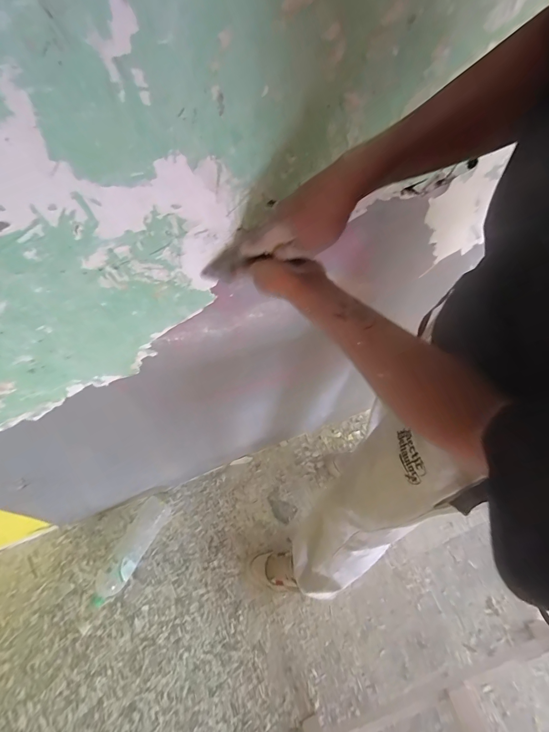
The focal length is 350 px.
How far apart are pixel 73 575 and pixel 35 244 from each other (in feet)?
3.643

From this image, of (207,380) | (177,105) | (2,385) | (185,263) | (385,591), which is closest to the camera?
(177,105)

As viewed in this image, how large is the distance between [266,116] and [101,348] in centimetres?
38.9

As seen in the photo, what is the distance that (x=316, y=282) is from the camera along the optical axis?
0.409 m

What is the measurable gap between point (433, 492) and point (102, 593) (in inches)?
41.90

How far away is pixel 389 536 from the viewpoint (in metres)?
0.659

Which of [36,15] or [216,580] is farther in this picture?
[216,580]

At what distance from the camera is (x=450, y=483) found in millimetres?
465

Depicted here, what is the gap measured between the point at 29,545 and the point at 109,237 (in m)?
1.193

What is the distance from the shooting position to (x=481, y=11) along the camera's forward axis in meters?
0.360

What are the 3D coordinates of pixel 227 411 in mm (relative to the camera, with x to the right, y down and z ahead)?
(-123, 118, 915)

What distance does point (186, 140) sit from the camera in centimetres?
35.0

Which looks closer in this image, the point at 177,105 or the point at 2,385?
the point at 177,105

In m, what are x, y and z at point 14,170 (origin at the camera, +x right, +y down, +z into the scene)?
(-0.234, -0.176, 0.315)

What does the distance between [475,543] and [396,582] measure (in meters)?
0.294

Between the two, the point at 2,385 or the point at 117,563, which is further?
the point at 117,563

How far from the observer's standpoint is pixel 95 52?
0.899 feet

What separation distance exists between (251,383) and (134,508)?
2.248 ft

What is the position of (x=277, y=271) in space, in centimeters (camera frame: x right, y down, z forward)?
(0.4, -11.3, 42.0)

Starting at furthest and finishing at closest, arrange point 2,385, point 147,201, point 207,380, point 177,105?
point 207,380
point 2,385
point 147,201
point 177,105

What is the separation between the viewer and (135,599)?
1.059 metres

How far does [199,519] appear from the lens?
3.870 ft

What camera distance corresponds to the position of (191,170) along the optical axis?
0.377 metres
